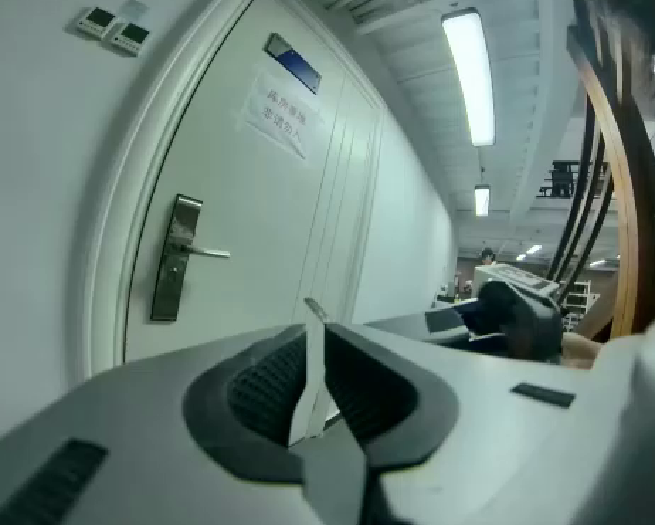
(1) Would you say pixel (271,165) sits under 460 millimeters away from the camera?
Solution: Nope.
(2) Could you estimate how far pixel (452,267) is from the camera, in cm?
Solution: 378.4 centimeters from the camera.
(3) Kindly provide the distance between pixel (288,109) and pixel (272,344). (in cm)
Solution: Close to 78.7 centimeters.
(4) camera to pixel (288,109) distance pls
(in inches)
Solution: Looks like 24.5 inches.
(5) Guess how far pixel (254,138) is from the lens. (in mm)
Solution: 559 millimeters.
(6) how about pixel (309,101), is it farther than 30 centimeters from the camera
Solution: Yep.
